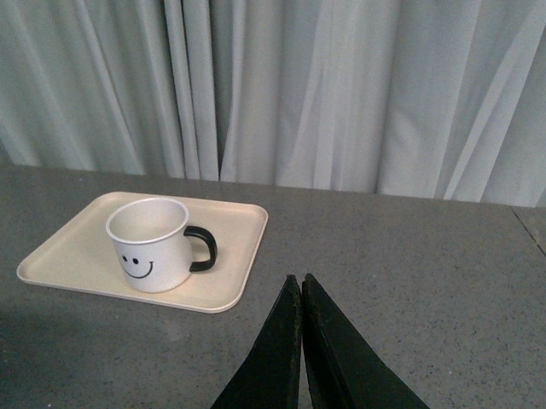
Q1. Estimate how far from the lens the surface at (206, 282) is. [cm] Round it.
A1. About 44 centimetres

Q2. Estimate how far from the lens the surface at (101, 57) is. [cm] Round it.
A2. About 57 centimetres

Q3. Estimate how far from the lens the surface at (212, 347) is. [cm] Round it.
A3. About 36 centimetres

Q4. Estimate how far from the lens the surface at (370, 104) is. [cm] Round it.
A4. About 55 centimetres

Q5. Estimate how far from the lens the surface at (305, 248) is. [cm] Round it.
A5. About 50 centimetres

